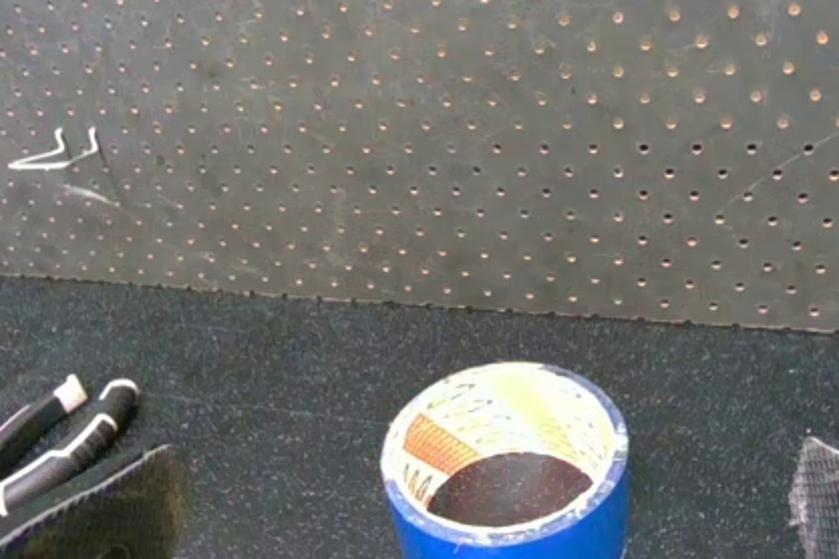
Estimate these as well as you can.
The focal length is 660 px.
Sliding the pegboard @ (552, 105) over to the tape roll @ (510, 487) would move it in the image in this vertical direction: down.
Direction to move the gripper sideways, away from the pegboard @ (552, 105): left.
